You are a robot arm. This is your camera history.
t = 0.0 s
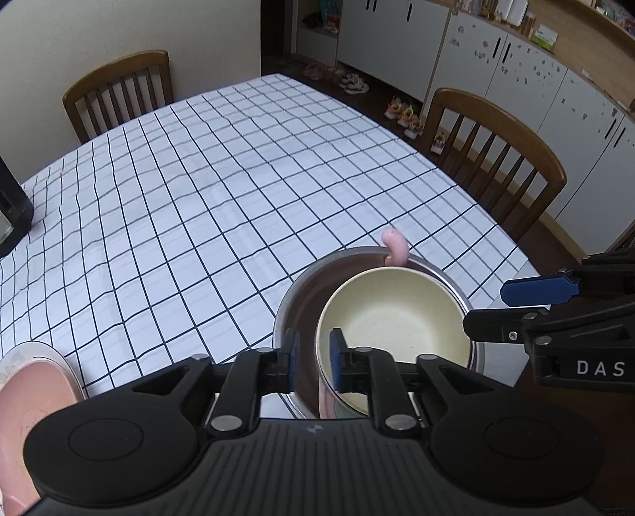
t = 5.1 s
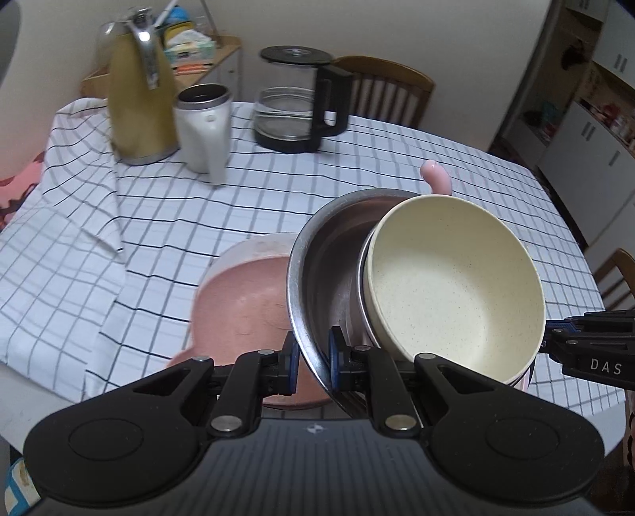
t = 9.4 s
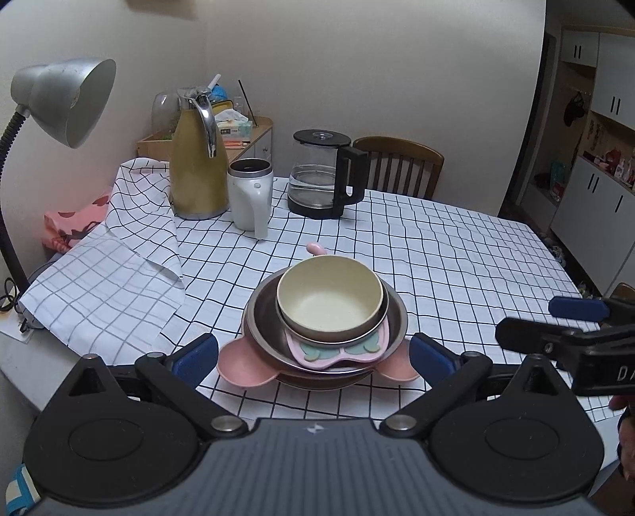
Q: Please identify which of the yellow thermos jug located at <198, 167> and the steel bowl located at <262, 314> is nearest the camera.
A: steel bowl
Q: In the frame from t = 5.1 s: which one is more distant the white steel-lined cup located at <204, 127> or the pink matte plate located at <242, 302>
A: white steel-lined cup
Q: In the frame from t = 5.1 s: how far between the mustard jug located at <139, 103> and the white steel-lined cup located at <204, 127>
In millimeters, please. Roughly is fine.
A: 147
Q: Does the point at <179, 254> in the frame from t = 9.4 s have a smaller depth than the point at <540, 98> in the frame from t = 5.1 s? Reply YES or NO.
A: YES
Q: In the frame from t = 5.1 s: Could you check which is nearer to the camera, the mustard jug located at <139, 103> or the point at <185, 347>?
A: point at <185, 347>
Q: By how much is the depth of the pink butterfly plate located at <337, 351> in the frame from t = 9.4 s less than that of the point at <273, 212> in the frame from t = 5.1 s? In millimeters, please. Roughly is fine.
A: 141
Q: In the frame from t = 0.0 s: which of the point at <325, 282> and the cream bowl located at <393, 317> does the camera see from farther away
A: point at <325, 282>
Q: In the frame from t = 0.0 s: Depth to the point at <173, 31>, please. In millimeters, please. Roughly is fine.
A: 793
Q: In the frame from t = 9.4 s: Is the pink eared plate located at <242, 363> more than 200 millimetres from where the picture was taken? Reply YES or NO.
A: YES
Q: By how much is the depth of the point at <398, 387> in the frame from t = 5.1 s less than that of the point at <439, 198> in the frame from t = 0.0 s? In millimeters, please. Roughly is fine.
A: 342
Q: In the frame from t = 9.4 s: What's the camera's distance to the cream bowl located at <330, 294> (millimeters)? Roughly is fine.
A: 341
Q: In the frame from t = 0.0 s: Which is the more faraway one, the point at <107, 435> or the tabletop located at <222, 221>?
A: tabletop located at <222, 221>
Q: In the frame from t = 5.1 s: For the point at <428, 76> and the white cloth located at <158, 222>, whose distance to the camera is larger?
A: point at <428, 76>
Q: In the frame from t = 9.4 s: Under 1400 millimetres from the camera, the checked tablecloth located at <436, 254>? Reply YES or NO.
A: YES
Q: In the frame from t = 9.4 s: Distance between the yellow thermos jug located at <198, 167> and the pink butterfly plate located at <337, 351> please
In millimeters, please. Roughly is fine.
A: 472
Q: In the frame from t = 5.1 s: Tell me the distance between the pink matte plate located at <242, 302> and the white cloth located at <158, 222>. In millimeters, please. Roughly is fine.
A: 195
